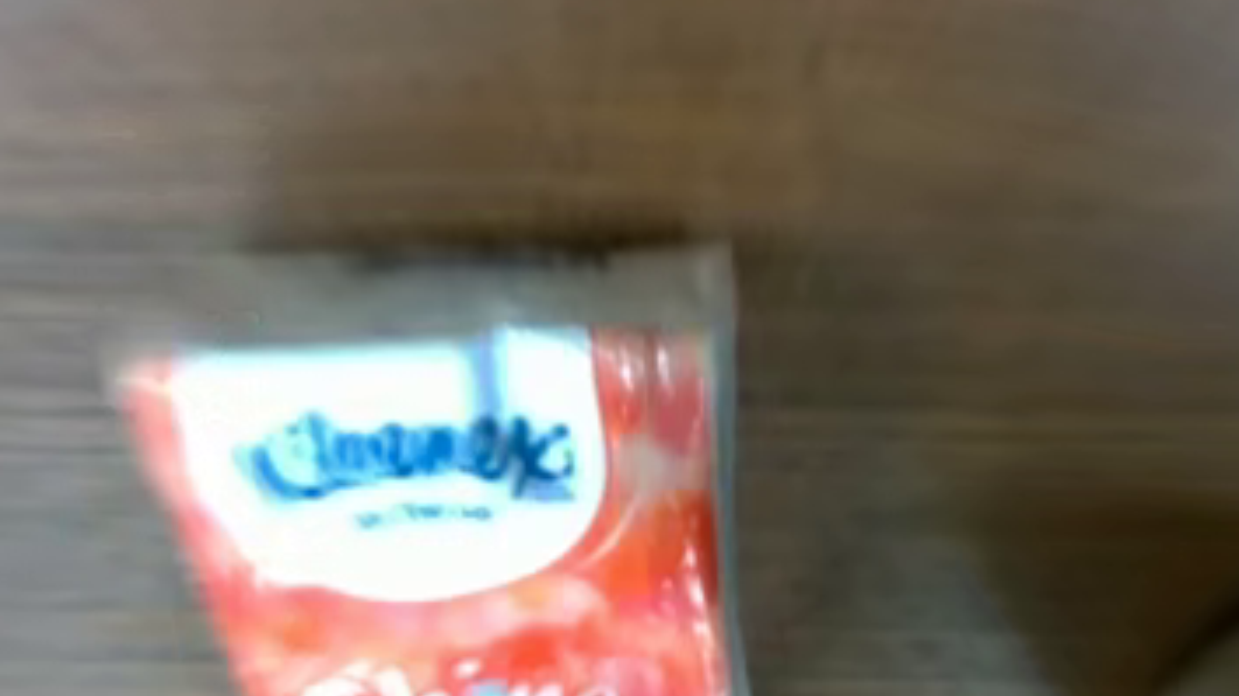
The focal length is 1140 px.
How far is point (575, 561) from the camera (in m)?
0.108
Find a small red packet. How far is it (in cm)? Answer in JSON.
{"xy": [439, 487], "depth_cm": 10.3}
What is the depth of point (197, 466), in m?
0.101
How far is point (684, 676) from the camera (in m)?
0.117
